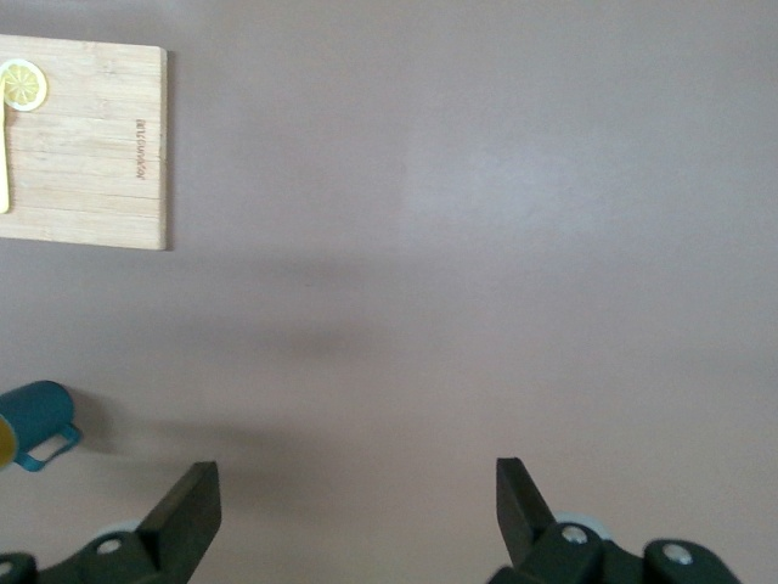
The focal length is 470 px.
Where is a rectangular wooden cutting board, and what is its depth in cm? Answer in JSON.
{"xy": [85, 152], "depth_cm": 55.9}
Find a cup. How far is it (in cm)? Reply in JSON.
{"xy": [37, 413], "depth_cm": 57.2}
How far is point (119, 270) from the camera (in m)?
0.603
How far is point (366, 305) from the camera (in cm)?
59.2
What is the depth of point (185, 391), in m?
0.625
